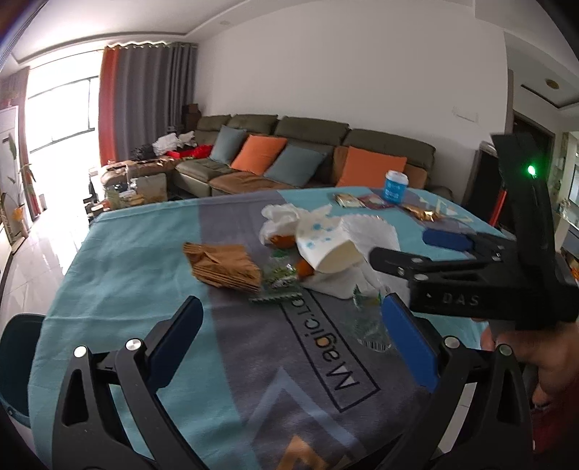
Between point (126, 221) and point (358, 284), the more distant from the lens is point (126, 221).
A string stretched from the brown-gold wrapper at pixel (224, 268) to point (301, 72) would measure 232 centimeters.
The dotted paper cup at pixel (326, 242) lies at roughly 22 centimeters from the camera.
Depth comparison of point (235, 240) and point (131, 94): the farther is point (131, 94).
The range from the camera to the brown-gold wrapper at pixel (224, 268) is 19 centimeters.
